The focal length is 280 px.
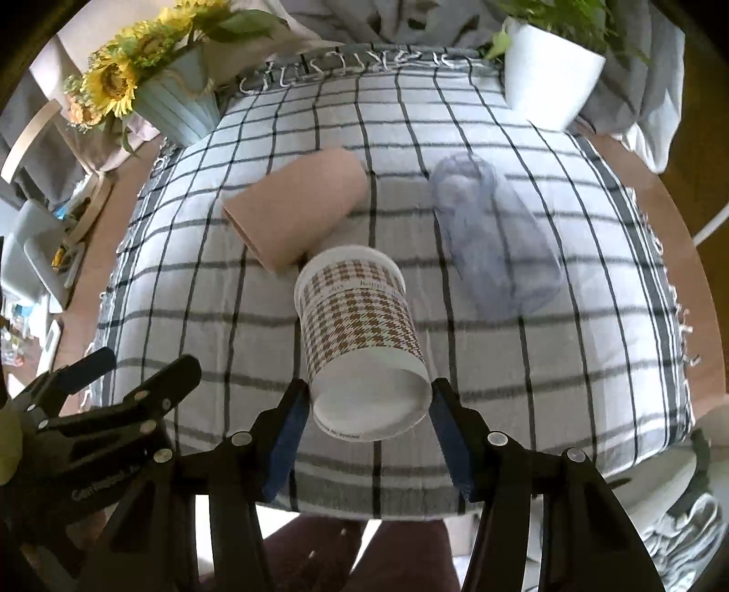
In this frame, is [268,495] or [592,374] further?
[592,374]

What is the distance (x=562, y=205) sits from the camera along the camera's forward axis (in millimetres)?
226

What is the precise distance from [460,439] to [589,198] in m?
0.319

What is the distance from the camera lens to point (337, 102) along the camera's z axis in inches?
12.38

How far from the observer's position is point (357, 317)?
11.6 cm

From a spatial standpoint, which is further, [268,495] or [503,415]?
[503,415]

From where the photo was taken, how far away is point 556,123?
0.849 feet

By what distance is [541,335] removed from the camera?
0.189 metres

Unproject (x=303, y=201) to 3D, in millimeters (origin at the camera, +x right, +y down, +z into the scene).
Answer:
(-46, -81, 186)

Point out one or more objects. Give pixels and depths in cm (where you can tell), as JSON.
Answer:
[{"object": "checked cloth", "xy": [570, 364], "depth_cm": 17.8}, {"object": "clear blue-printed glass", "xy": [492, 242]}, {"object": "pink cup", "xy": [296, 205], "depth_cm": 18.4}]

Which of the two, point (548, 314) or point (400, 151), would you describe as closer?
point (548, 314)

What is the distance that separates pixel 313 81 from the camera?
1.148 ft

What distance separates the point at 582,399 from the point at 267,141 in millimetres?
442

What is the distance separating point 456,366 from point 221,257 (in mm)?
231

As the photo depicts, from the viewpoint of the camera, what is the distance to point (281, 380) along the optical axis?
0.200 metres

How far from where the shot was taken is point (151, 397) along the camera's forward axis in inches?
3.38

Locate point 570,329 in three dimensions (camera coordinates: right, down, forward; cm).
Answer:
(16.5, 1.3, 18.7)

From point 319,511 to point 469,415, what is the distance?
15.2 centimetres
